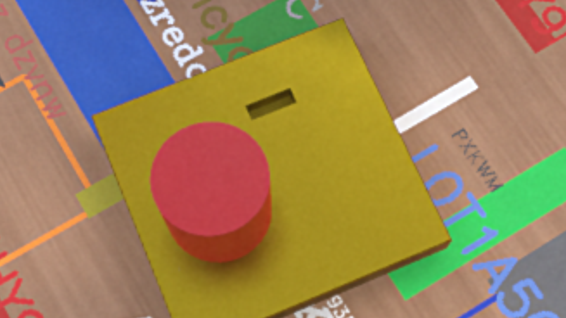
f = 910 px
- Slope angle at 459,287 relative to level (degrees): 0
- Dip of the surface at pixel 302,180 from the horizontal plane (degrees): 0
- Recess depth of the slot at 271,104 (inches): 0.2
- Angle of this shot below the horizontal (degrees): 71
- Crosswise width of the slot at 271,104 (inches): 0.2
